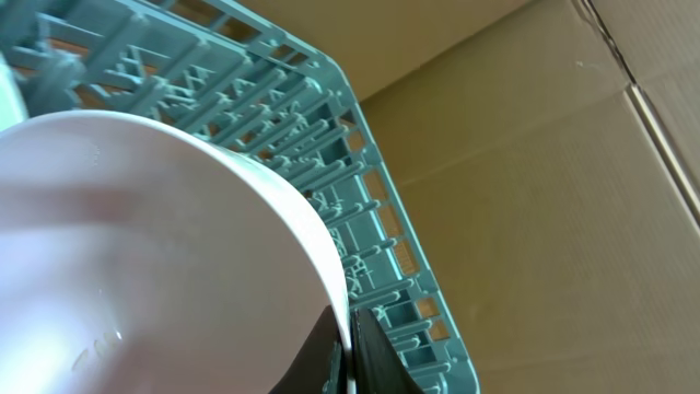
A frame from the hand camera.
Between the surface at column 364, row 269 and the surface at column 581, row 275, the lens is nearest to the surface at column 364, row 269.
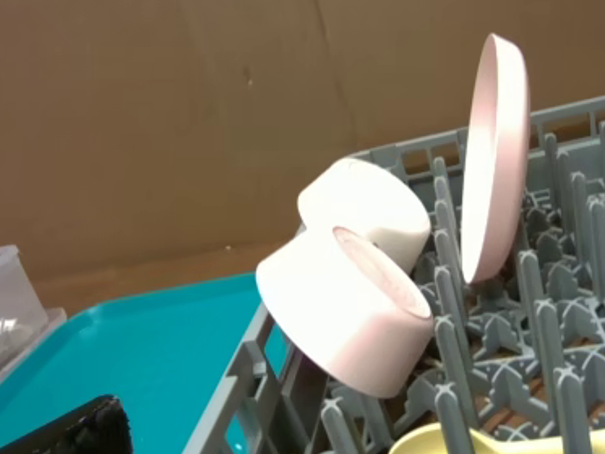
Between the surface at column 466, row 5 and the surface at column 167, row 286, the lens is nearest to the surface at column 466, row 5.
